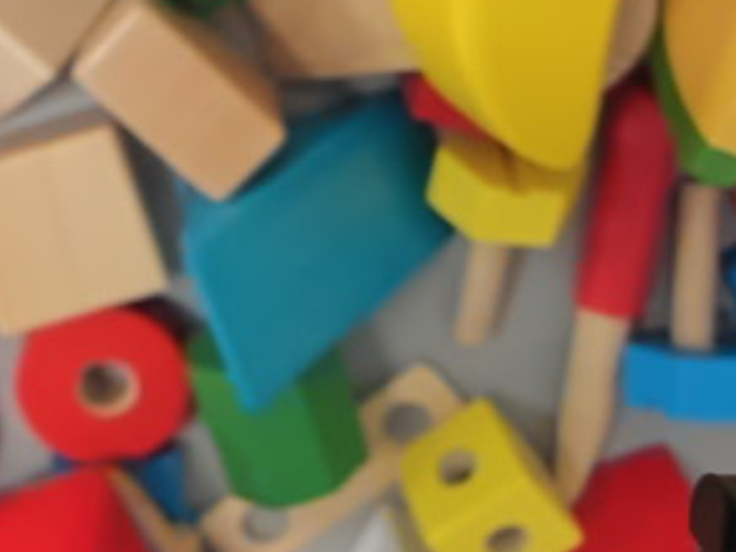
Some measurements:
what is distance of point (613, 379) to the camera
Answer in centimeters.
34.6 centimeters
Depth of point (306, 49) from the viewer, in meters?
0.302 meters
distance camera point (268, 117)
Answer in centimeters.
27.7 centimeters
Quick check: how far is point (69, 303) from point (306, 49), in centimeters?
8.6 centimeters
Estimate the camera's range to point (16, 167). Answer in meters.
0.297 meters
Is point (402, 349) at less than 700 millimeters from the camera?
yep
